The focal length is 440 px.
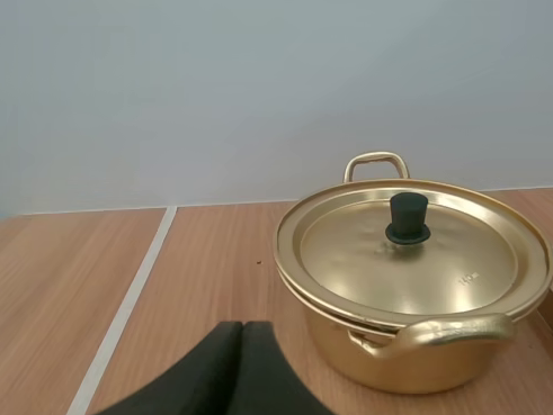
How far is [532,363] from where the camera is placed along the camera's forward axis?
269 millimetres

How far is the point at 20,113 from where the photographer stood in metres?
0.460

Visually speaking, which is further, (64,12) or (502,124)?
(502,124)

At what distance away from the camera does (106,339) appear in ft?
1.054

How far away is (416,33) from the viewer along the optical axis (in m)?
0.408

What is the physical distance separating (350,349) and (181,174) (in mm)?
307

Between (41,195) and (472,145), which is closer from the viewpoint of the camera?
(472,145)

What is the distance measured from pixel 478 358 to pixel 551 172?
12.83 inches

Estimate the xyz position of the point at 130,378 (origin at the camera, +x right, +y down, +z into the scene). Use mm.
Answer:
(-97, 113, 286)

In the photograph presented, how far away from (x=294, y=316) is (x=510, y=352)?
5.93 inches

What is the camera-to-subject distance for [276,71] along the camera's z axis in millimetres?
430

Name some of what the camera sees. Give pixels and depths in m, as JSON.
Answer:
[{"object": "pot", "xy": [413, 340], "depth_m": 0.190}]

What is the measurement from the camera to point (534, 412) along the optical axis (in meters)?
0.239

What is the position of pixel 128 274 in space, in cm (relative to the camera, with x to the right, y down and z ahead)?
(-13.2, 6.1, 39.3)

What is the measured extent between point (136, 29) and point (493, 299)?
0.377m

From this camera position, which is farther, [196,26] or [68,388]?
[196,26]

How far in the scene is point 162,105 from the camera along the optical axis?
45.1 cm

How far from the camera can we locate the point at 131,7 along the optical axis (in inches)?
16.05
